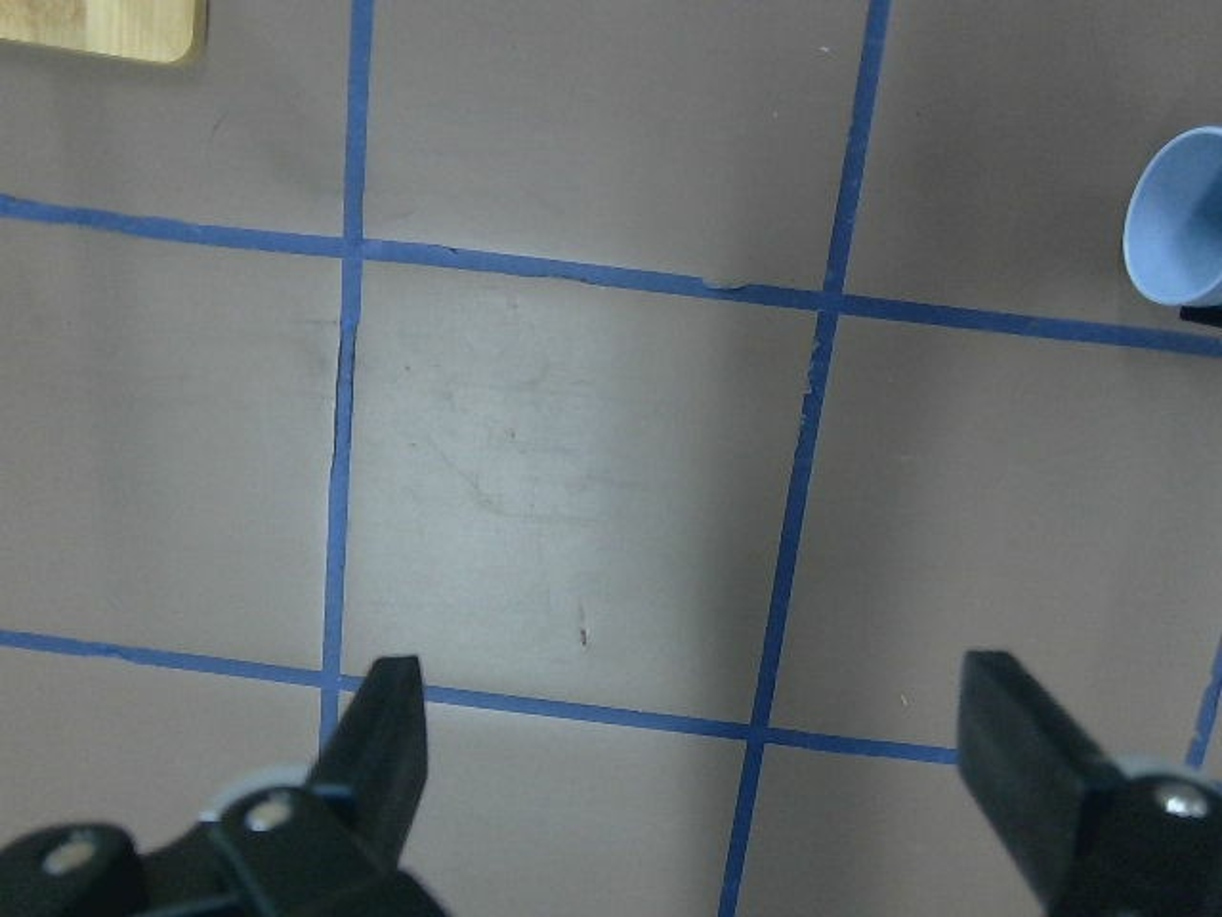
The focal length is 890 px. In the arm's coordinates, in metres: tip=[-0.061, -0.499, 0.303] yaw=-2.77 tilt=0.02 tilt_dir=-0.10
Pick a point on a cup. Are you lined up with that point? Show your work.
Cup: at (1173, 224)
Going straight down, the gripper lands at: (673, 414)
Error right in the picture ≈ 0.232 m
Error up in the picture ≈ 0.090 m
Picture right, in the arm's axes = (cos(yaw), sin(yaw)) = (cos(-2.77), sin(-2.77)) = (-0.932, -0.363)
Picture up, in the arm's axes = (-sin(yaw), cos(yaw)) = (0.363, -0.932)
Move = error right × picture right + error up × picture up = 0.232 × (-0.932, -0.363) + 0.090 × (0.363, -0.932) = (-0.184, -0.168) m
Target = tip + move = (-0.061, -0.499) + (-0.184, -0.168) = (-0.245, -0.667) m
Length of the move = √((-0.184)² + (-0.168)²) = 0.249 m
Lined up (within 0.02 m)? 0.249 ≥ 0.02, so no
